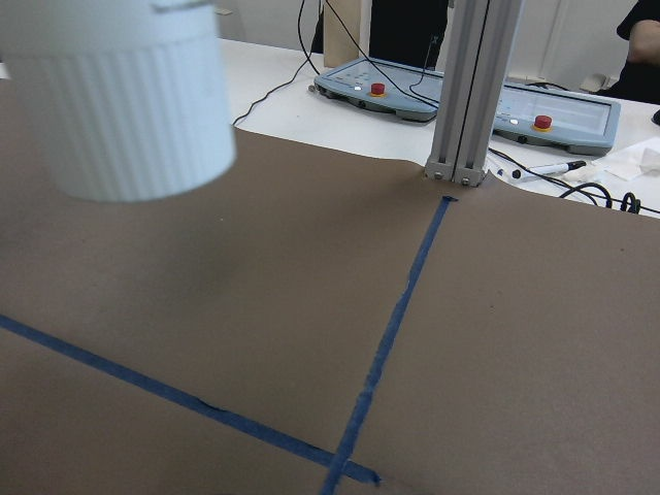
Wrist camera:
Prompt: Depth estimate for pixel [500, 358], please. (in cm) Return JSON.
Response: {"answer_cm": 37.7}

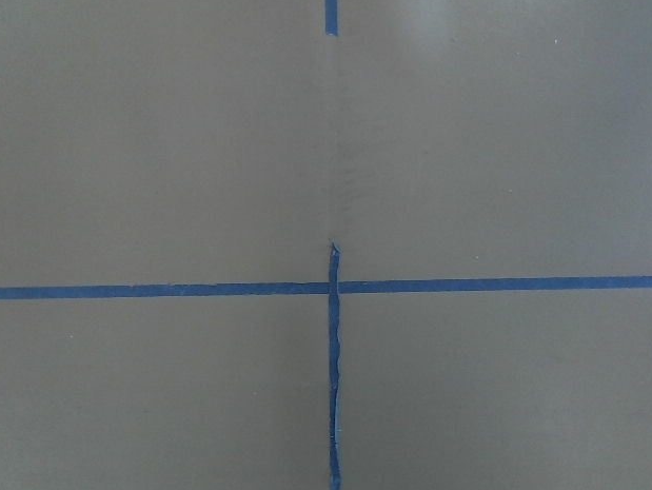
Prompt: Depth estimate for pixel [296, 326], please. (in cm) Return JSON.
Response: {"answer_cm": 41.0}

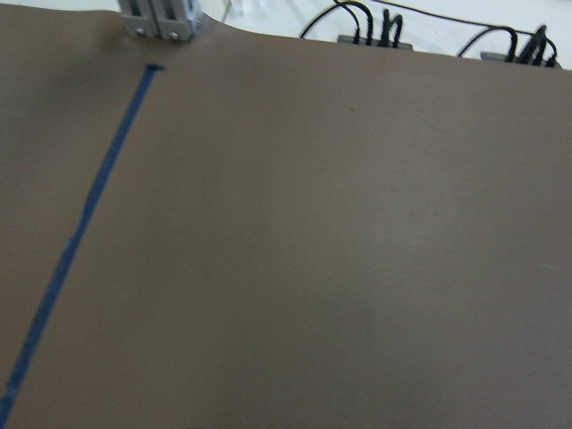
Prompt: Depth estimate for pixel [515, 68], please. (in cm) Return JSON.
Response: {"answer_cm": 37.5}

